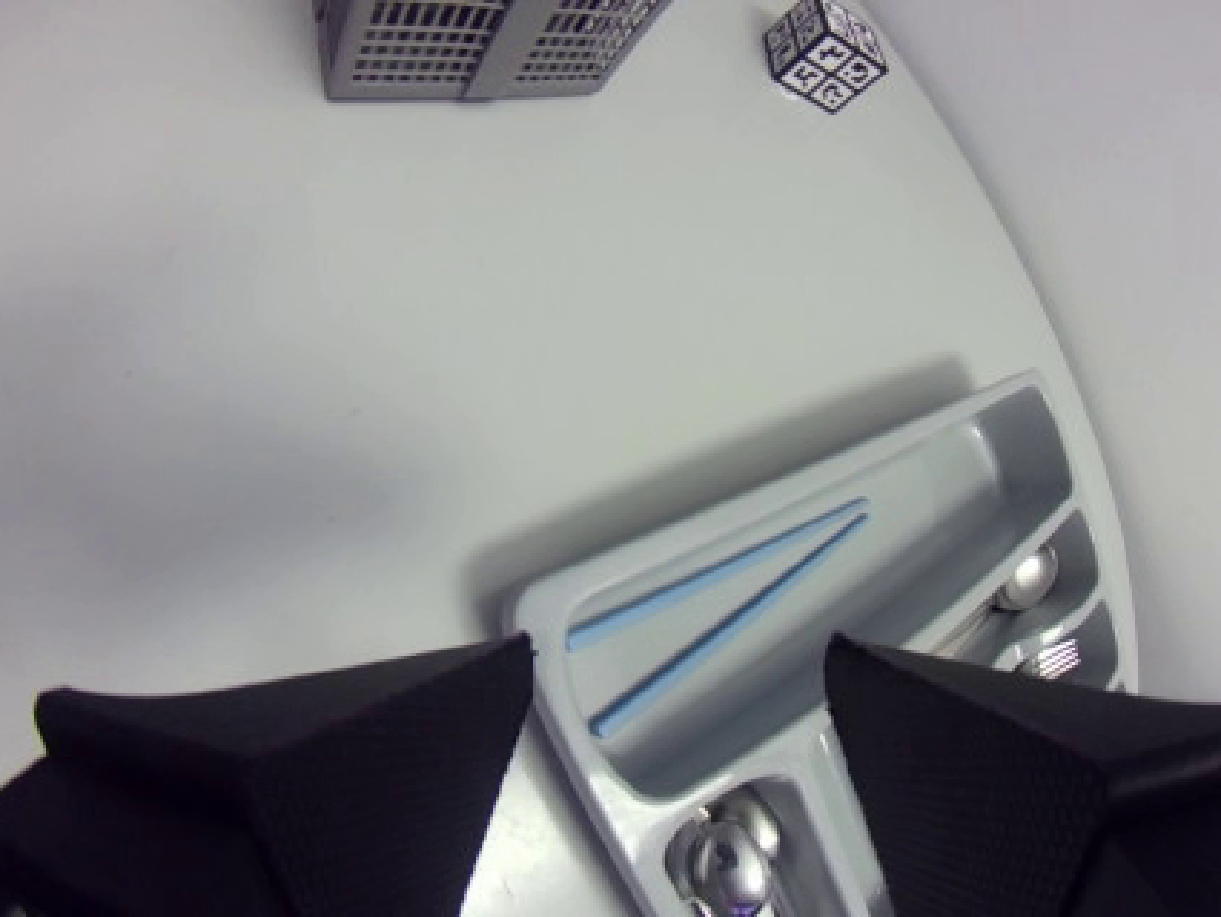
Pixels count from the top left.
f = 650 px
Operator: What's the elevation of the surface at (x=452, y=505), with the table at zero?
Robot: About 0mm
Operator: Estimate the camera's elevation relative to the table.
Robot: About 217mm
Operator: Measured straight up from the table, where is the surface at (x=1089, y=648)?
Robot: About 39mm
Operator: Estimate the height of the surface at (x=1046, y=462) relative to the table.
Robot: About 44mm
